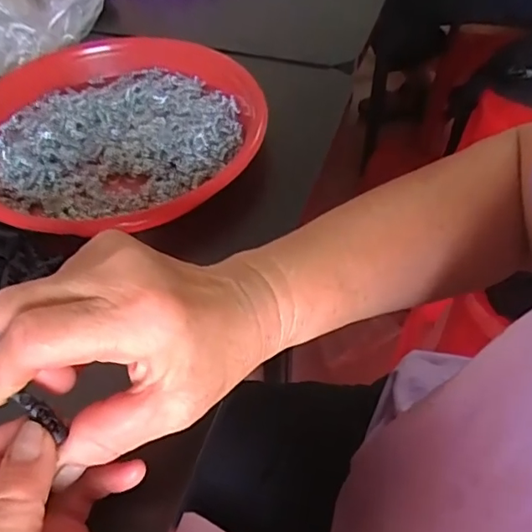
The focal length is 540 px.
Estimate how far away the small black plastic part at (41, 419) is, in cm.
22.3
